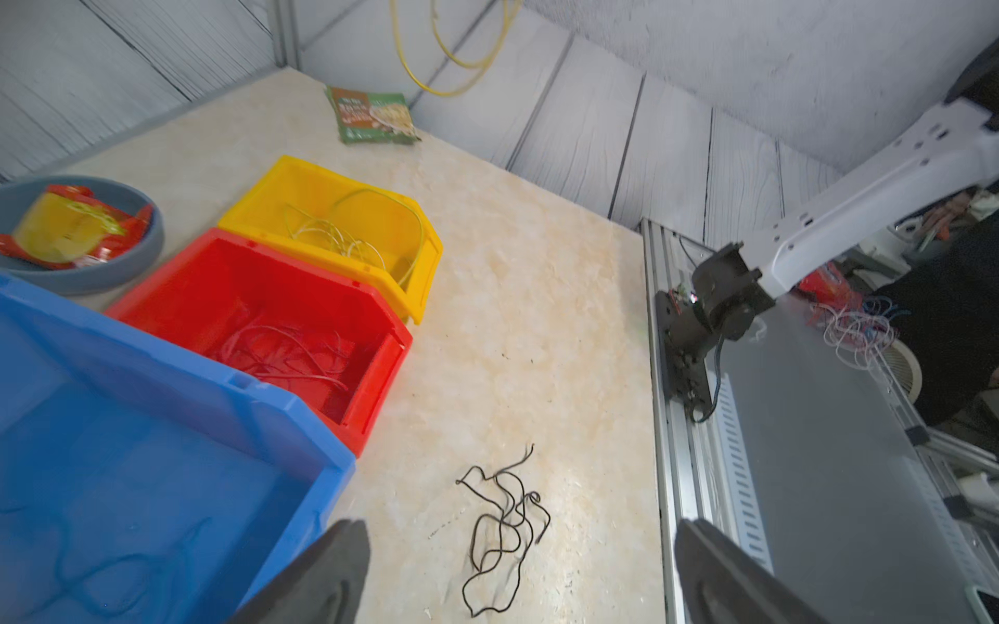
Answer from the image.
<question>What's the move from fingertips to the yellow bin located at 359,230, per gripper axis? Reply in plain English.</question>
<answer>Travel 17.8 cm to the left, 0.1 cm up and 35.2 cm forward.</answer>
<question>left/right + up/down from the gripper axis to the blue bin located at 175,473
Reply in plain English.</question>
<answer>The sideways and vertical offset from the gripper's axis to the blue bin located at 175,473 is 24.4 cm to the left and 11.1 cm down.</answer>
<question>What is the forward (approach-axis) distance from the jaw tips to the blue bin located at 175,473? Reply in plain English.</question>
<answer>11.9 cm from the fingertips.</answer>
